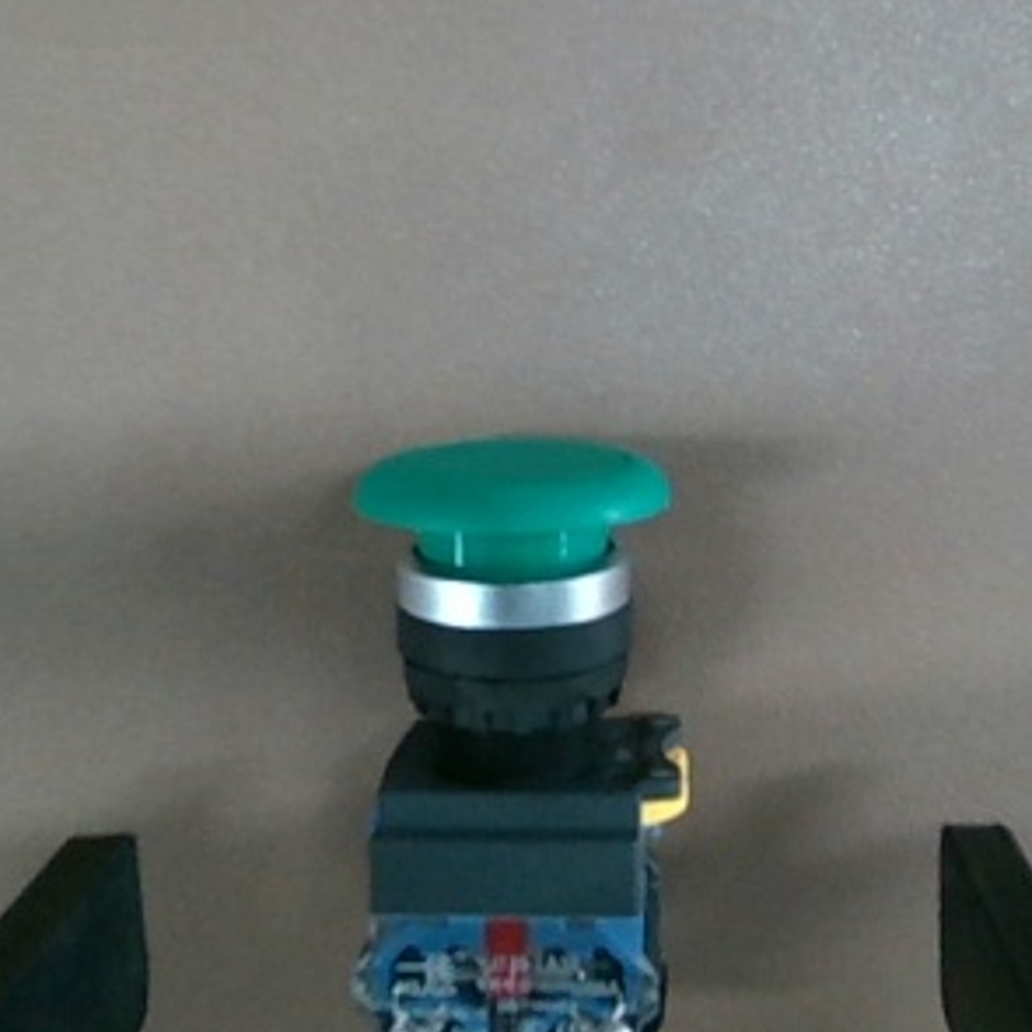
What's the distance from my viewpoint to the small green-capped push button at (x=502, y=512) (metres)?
The camera is 0.161 m from the small green-capped push button at (x=502, y=512).
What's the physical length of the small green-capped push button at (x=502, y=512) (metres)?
It comes to about 0.036 m.
